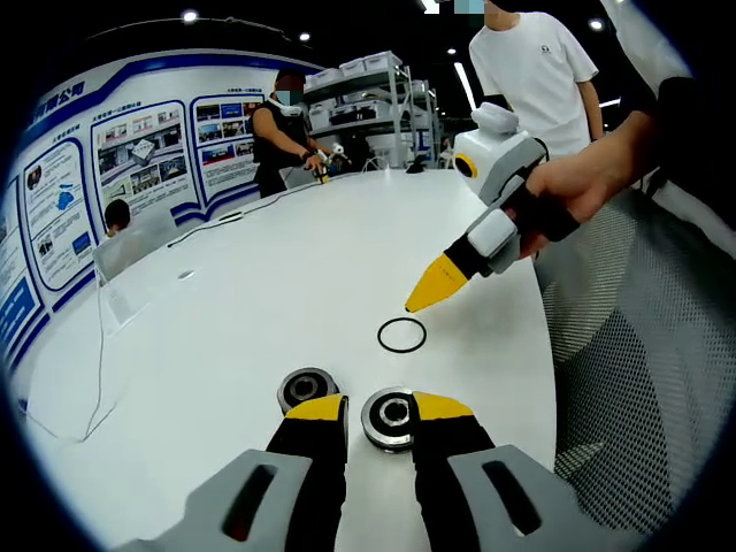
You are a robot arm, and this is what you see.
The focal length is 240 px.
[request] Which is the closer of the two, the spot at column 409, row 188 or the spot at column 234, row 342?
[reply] spot at column 234, row 342
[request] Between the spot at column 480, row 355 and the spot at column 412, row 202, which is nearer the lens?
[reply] spot at column 480, row 355
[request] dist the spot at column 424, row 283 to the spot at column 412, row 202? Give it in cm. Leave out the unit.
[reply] 51
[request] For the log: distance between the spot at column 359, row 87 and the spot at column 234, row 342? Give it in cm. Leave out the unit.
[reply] 307
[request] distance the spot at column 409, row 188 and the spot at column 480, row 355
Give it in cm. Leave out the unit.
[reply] 80
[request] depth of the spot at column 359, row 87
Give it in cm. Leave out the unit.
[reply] 219
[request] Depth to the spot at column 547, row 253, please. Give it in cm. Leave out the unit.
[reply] 29
